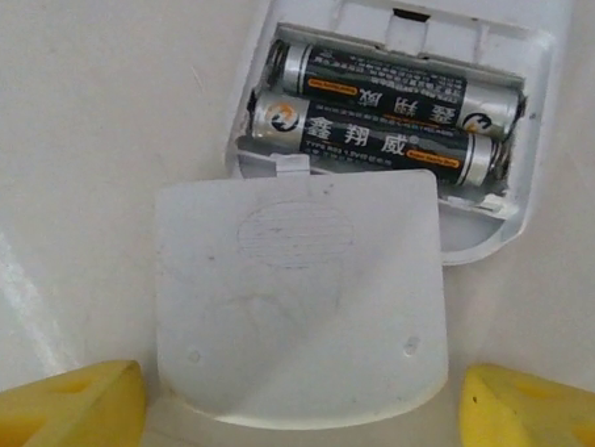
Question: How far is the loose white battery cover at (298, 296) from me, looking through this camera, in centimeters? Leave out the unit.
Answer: 8.2

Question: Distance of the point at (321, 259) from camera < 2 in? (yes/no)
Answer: no

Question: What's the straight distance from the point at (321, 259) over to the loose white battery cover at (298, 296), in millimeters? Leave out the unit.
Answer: 7

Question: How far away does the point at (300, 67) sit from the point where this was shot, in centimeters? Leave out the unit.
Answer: 8.9

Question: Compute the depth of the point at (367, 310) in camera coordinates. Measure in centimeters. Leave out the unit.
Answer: 8.1

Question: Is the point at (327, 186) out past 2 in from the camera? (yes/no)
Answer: yes

